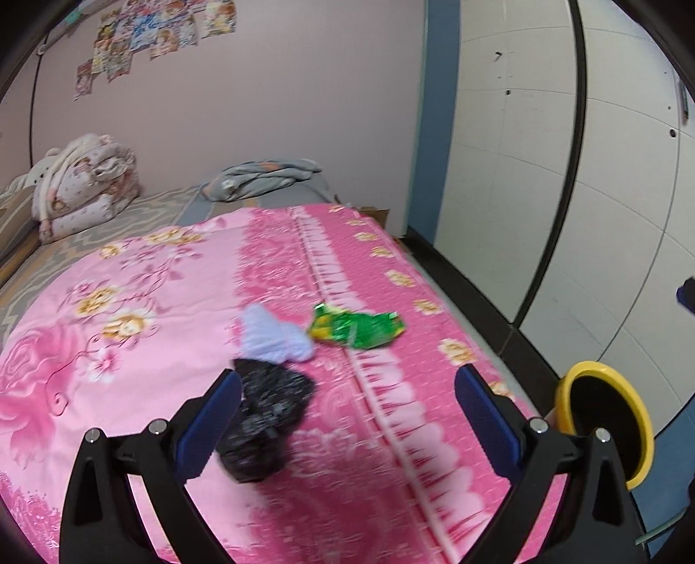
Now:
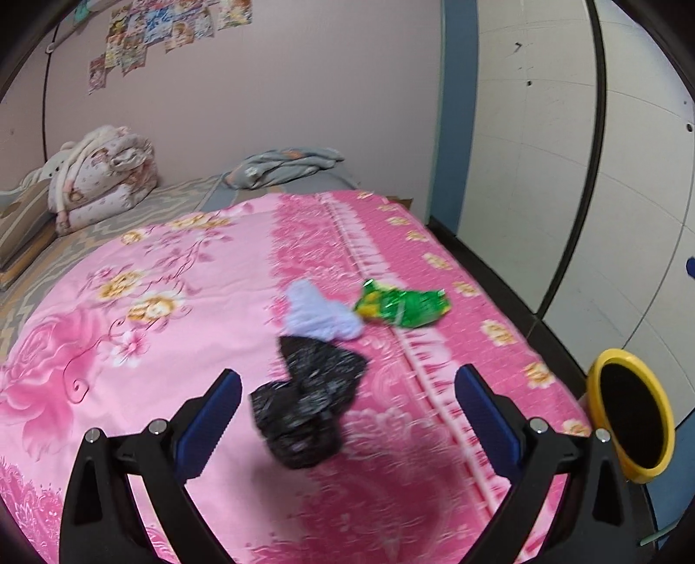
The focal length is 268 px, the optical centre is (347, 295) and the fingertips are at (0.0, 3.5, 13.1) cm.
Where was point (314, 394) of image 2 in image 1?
[257, 416]
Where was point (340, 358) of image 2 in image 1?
[290, 380]
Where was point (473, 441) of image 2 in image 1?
[418, 463]
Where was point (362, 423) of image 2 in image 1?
[308, 442]
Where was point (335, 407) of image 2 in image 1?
[281, 427]
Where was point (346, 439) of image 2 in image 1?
[292, 457]
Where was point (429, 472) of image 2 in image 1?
[370, 492]
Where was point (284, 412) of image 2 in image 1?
[230, 432]
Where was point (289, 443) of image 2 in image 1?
[235, 459]
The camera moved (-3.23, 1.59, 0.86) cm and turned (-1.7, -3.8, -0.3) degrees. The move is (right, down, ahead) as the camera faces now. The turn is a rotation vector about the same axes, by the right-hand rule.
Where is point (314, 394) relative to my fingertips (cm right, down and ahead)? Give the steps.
In image 1: (257, 416)
Lens distortion: too large to triangulate
Estimated depth ~ 18.3 cm
Right of the camera ~ -2.4 cm
Down from the camera ~ 7.2 cm
Offset = (right, down, depth) - fingertips = (-2.4, 7.2, 18.3) - (0.0, 3.5, 13.1) = (-2.4, 3.7, 5.2) cm
Between the fingers? no
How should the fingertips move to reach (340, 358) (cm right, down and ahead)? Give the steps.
In image 1: (290, 380)
Lens distortion: too large to triangulate
Estimated depth ~ 22.5 cm
Right of the camera = (x - centre x) * depth / focal length = (340 - 347) * 22.5 / 268 = -0.6 cm
Down from the camera = (y - centre y) * depth / focal length = (358 - 295) * 22.5 / 268 = 5.3 cm
Offset = (right, down, depth) - fingertips = (-0.6, 5.3, 22.5) - (0.0, 3.5, 13.1) = (-0.6, 1.8, 9.4) cm
Between the fingers? no
